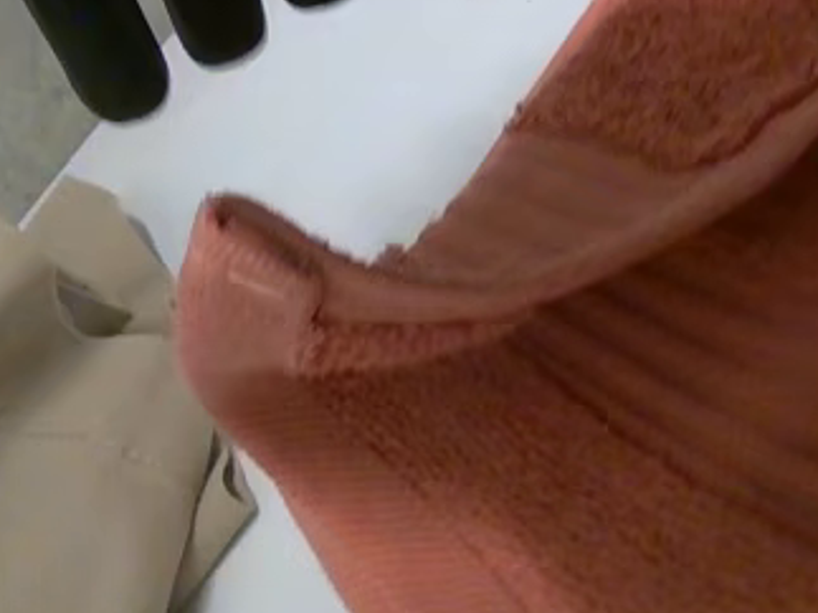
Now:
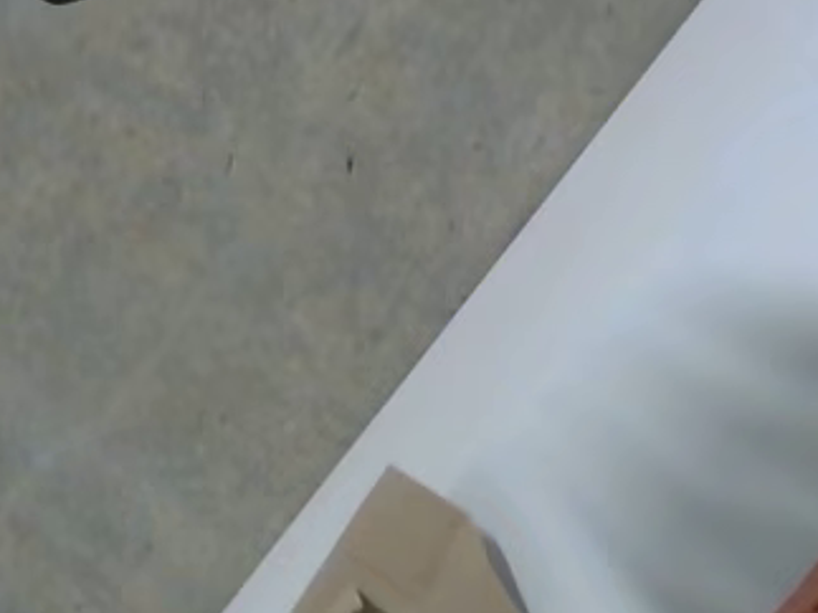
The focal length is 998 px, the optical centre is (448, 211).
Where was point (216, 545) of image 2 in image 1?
out of view
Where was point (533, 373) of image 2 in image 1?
[192, 105]
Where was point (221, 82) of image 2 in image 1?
out of view
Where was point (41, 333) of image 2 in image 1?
out of view
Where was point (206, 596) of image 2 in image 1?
out of view
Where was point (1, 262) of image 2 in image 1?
out of view
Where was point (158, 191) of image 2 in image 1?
out of view
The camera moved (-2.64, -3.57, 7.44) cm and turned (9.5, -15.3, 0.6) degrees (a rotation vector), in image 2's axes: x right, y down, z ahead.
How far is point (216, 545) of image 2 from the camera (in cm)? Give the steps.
Same point in image 1: out of view, so can't triangulate
Estimated depth ≈ 56.1 cm
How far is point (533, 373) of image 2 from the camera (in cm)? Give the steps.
Same point in image 1: (192, 105)
Lens distortion: small
Without the rotation = (192, 105) rotated by (-9.5, 15.3, -0.6) degrees = (465, 274)
Parallax in y = 274 - 373 = -99 px
Pixels from centre = 274 - 211 = 63 px
Depth = (focal length * move down - pixels from centre * move ahead) / parallax = (998 * (-3.57) - 63 * 7.44) / (-99) = (-3562.86 - 468.72) / (-99) = -4031.58 / (-99) = 40.7 cm
